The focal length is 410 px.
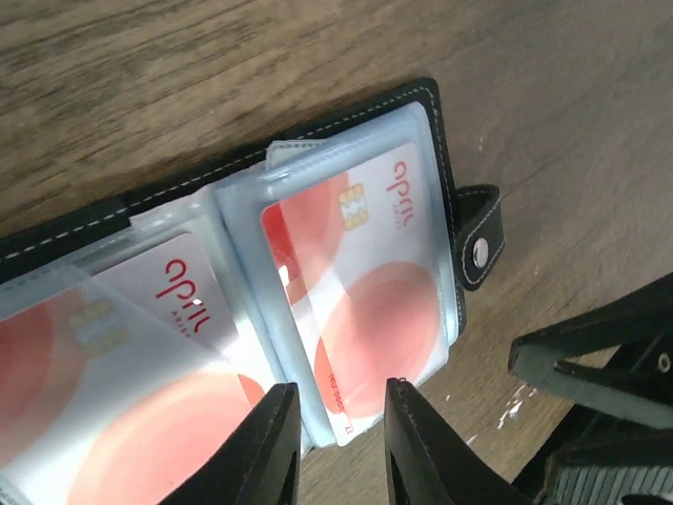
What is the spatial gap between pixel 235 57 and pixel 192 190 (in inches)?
1.33

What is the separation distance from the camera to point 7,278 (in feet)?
0.257

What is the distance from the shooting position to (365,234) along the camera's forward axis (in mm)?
117

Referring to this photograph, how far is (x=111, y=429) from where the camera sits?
9.1 centimetres

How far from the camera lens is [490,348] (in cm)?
20.4

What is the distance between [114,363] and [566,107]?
20.0 centimetres

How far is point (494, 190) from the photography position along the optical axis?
0.467 ft

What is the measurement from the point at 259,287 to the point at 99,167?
45mm

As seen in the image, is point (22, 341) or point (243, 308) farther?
point (243, 308)

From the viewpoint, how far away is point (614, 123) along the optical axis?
0.214 meters

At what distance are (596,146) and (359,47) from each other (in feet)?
0.517

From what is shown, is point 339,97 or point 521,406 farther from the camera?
point 521,406

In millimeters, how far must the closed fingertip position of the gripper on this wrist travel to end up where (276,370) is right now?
29

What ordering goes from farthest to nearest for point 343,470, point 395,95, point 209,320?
1. point 343,470
2. point 395,95
3. point 209,320

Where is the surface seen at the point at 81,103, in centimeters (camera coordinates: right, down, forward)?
(-5.3, -3.1, 8.3)

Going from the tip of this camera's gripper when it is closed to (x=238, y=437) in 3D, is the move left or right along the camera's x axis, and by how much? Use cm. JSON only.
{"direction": "left", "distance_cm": 1.7}

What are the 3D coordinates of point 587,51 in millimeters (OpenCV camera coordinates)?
(110, -91, 181)

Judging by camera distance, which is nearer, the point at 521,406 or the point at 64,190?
the point at 64,190

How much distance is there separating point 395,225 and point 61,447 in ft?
0.320

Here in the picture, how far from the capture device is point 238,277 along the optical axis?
0.336ft

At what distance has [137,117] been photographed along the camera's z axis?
0.090 meters

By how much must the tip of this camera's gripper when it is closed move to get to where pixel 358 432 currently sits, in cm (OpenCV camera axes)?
(0.5, 2.5, 4.4)

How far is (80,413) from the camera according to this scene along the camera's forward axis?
0.086 metres

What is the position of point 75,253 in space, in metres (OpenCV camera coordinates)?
(-0.054, -0.001, 0.083)

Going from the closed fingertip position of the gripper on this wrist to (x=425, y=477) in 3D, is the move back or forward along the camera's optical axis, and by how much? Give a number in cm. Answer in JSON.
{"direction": "back", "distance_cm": 3.6}

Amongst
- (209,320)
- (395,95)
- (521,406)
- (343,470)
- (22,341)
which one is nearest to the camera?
(22,341)

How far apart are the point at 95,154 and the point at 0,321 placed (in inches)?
1.47
